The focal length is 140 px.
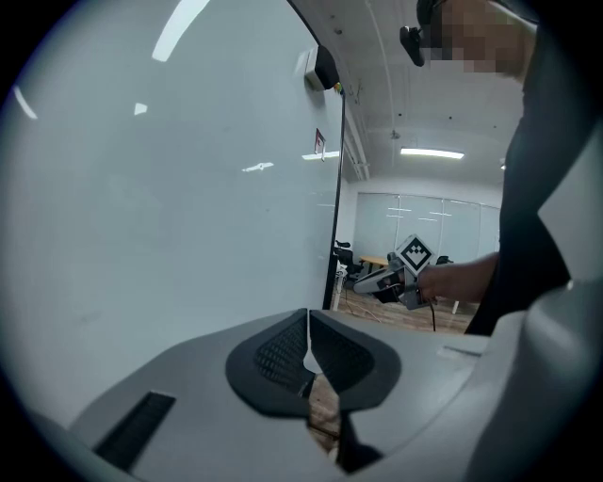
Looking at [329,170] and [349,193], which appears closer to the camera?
[329,170]

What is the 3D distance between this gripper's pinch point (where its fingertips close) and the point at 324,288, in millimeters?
311

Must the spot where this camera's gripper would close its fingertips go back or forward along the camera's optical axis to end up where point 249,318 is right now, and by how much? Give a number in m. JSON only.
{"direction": "forward", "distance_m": 0.045}

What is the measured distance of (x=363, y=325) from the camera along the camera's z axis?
77 mm

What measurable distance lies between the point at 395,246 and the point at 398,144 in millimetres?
2252

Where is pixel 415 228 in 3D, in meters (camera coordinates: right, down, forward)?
(2.639, -0.282, 2.834)

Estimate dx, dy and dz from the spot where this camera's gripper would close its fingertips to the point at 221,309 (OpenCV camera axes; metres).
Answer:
(-0.088, 0.015, 0.011)

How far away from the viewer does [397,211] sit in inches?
118.78

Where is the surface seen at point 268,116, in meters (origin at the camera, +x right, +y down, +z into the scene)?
(-0.040, -0.148, 0.135)

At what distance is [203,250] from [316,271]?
0.258 m

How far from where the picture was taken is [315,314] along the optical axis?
0.311 feet

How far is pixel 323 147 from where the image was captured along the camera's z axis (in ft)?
0.902

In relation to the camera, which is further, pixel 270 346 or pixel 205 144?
pixel 205 144

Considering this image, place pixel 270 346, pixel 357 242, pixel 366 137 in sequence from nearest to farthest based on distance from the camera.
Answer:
pixel 270 346
pixel 366 137
pixel 357 242

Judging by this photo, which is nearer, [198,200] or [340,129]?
[198,200]

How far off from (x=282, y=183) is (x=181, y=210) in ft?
0.413

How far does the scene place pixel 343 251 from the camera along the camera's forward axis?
2.842 meters

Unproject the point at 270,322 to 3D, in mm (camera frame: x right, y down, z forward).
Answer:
(-21, 54, 84)

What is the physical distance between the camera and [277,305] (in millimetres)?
205

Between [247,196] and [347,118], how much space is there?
2166mm

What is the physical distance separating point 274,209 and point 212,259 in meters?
0.095

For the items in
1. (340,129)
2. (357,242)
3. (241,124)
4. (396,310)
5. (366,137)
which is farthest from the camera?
(357,242)

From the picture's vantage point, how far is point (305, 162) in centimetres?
22.3

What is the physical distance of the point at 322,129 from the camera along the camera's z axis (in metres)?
0.260

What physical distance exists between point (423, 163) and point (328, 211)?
4043mm

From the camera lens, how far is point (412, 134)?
1.983 m

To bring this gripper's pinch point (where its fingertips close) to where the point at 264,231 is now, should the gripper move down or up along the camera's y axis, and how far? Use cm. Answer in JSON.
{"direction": "up", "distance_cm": 6.4}
